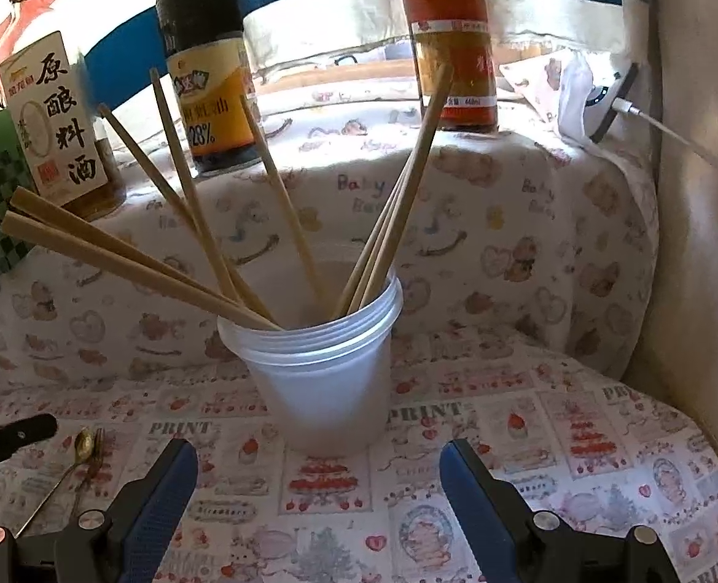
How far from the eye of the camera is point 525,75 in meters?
0.288

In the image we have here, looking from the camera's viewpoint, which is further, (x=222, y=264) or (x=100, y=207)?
(x=100, y=207)

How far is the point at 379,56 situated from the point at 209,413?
0.384m

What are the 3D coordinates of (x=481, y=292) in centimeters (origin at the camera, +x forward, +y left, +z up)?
(28.8, -9.7, 0.1)

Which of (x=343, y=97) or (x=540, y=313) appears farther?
(x=343, y=97)

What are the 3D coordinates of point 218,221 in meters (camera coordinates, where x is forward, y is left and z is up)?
(0.237, 0.092, 0.049)

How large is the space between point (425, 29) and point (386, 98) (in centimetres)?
10.4

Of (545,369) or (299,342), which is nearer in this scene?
(299,342)

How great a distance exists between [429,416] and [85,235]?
0.218 m

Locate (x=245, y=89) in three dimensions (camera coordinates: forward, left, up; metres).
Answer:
(0.235, 0.076, 0.148)

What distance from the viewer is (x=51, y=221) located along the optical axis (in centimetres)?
10.0

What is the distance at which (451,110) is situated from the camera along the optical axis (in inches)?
10.03

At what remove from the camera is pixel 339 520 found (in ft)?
0.577

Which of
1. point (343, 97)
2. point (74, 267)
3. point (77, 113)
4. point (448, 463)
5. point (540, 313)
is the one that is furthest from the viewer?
point (343, 97)

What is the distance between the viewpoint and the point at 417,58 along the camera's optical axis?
0.246 metres

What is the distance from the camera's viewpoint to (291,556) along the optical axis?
15.7 centimetres

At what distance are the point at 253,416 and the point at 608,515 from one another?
9.57 inches

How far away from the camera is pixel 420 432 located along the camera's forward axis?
223 mm

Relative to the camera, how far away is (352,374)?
0.178 m

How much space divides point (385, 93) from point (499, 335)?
242mm

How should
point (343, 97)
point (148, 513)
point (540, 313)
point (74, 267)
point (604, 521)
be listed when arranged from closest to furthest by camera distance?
1. point (148, 513)
2. point (604, 521)
3. point (74, 267)
4. point (540, 313)
5. point (343, 97)

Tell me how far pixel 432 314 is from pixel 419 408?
0.083 meters

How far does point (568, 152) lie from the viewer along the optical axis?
23.6 cm
